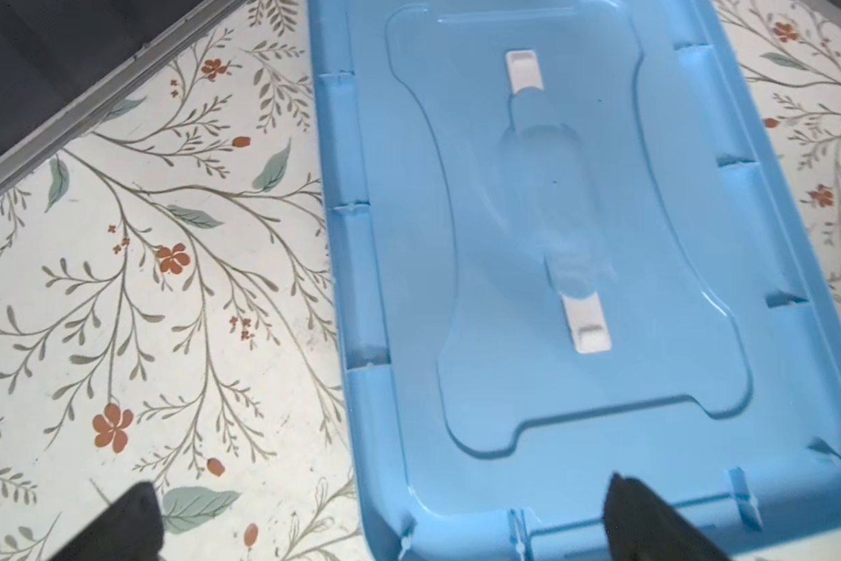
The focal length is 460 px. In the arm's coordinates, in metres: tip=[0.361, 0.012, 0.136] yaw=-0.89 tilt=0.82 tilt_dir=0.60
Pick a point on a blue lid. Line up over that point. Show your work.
Blue lid: pixel (577, 233)
Going straight down, the gripper lands at: (359, 465)
Offset right in the image ≈ 0.115 m
Offset up in the image ≈ 0.104 m
Image right, in the arm's axes = (cos(yaw), sin(yaw)) = (cos(-0.89), sin(-0.89)) = (0.629, -0.777)
Image up, in the arm's axes = (-sin(yaw), cos(yaw)) = (0.777, 0.629)
Move = offset right × image right + offset up × image up = 0.115 × (0.629, -0.777) + 0.104 × (0.777, 0.629) = (0.153, -0.024) m
Target = tip + move = (0.361, 0.012) + (0.153, -0.024) = (0.514, -0.012) m
Length of the move = √(0.153² + (-0.024)²) = 0.155 m
Already lined up (within 0.02 m)? 0.155 ≥ 0.02, so no
